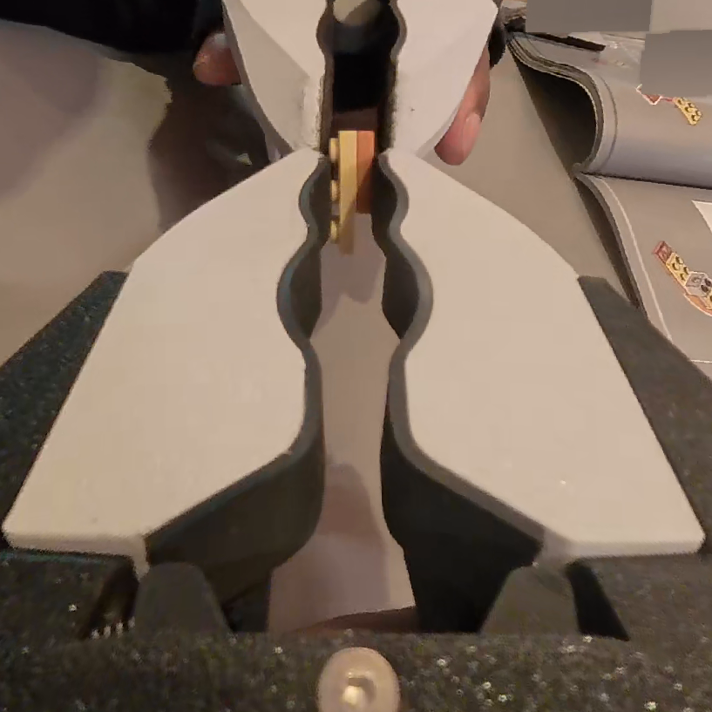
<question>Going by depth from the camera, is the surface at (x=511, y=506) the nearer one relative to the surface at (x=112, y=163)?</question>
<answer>yes</answer>
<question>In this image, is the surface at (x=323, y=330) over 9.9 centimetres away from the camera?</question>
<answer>yes</answer>
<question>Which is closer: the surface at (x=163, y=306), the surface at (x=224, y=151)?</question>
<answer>the surface at (x=163, y=306)</answer>
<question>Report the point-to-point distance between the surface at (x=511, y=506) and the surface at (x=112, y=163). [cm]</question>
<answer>23.5 centimetres</answer>
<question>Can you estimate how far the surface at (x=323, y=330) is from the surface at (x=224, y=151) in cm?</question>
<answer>9.7 centimetres</answer>
